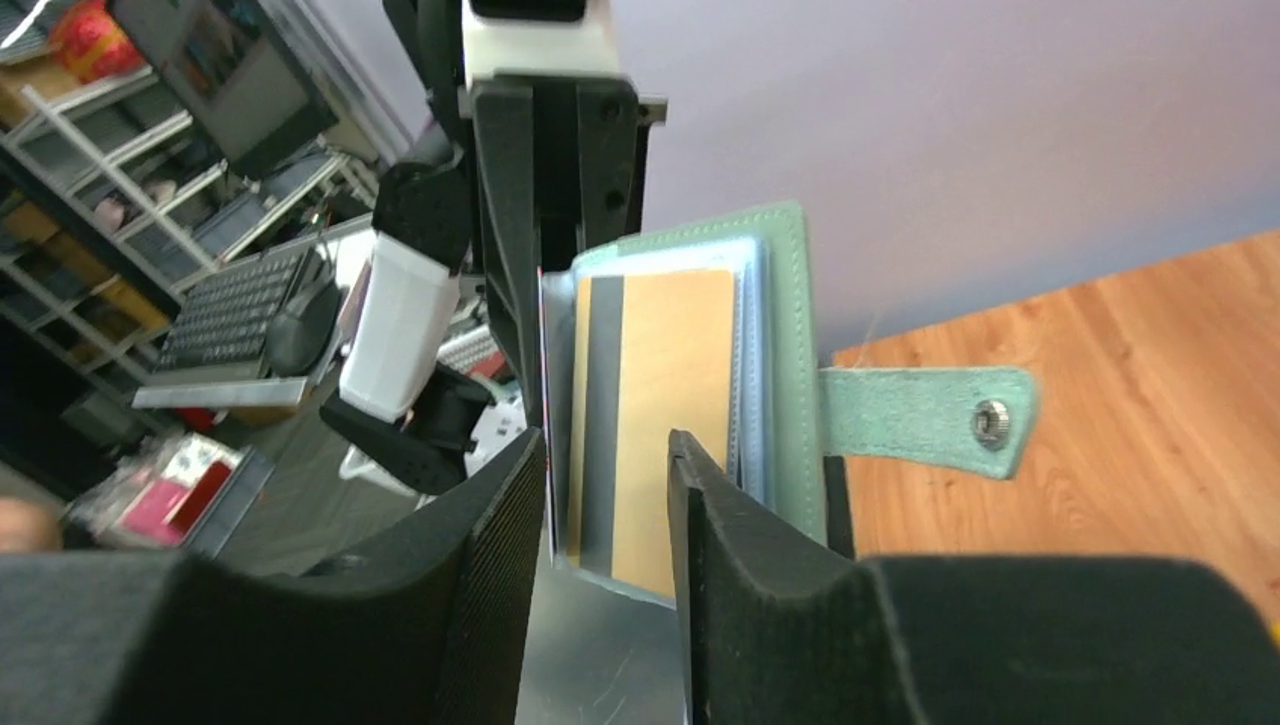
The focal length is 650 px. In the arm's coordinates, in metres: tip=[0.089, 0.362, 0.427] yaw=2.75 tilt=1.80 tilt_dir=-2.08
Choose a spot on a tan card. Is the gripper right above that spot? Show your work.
Tan card: at (666, 408)
Going straight down, the gripper lands: below the image
Gap right in the image ≈ 0.010 m
Gap up in the image ≈ 0.019 m
Image right, in the arm's axes = (cos(yaw), sin(yaw)) = (cos(2.75), sin(2.75)) = (-0.924, 0.382)
Image up, in the arm's axes = (-sin(yaw), cos(yaw)) = (-0.382, -0.924)
Move = gap right × image right + gap up × image up = 0.010 × (-0.924, 0.382) + 0.019 × (-0.382, -0.924) = (-0.016, -0.014) m
New position = tip + move = (0.089, 0.362) + (-0.016, -0.014) = (0.073, 0.348) m
Distance to move = √((-0.016)² + (-0.014)²) = 0.021 m
Lined up (within 0.02 m)? 0.021 ≥ 0.02, so no
